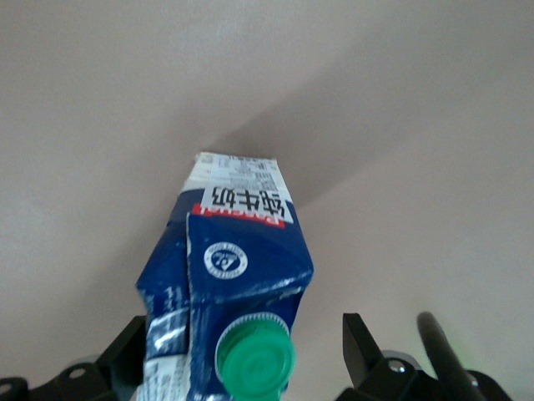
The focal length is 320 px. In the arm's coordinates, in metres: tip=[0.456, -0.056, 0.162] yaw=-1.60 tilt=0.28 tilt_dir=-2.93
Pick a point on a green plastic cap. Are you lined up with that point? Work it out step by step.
Green plastic cap: pixel (254, 357)
Going straight down, the gripper lands at: (247, 319)
Error right in the picture ≈ 0.003 m
Error up in the picture ≈ 0.017 m, ignoring height (the point only appears below the landing spot because of the viewpoint)
Picture right, in the arm's axes = (cos(yaw), sin(yaw)) = (cos(-1.60), sin(-1.60)) = (-0.029, -1.000)
Picture up, in the arm's axes = (-sin(yaw), cos(yaw)) = (1.000, -0.029)
Move = error right · picture right + error up · picture up = 0.003 · (-0.029, -1.000) + 0.017 · (1.000, -0.029) = (0.017, -0.003) m
Goal = tip + move = (0.456, -0.056) + (0.017, -0.003) = (0.473, -0.059) m
Length of the move = √(0.017² + (-0.003)²) = 0.017 m
Lined up (within 0.02 m)? 0.017 < 0.02, so yes
